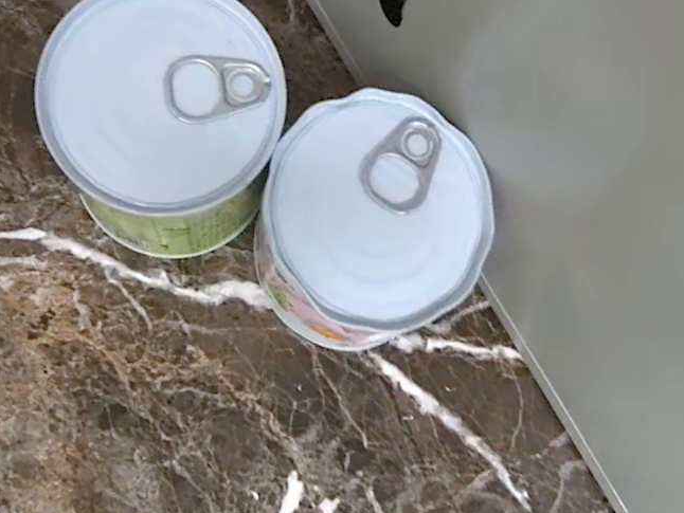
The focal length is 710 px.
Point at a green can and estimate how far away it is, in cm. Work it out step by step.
Position in the image: (161, 72)
Opposite edges: (69, 177), (273, 43)
Size in the image = √((273 − 69)² + (177 − 43)²) = 244 px
True size ≈ 7.4 cm
Depth = focal length × true size / size in the image = 710 × 7.4 / 244 = 21.5 cm
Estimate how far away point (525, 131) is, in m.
0.21
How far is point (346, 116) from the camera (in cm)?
23.3
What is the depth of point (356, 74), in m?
0.30
